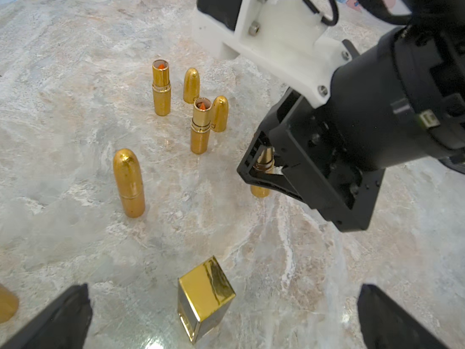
How far is the square gold case at pixel (206, 298) from the fingertips, broken down into sideways, up-down and forward-back? Roughly is fine. Answer: 0 in to the left, then 2 in down, then 1 in forward
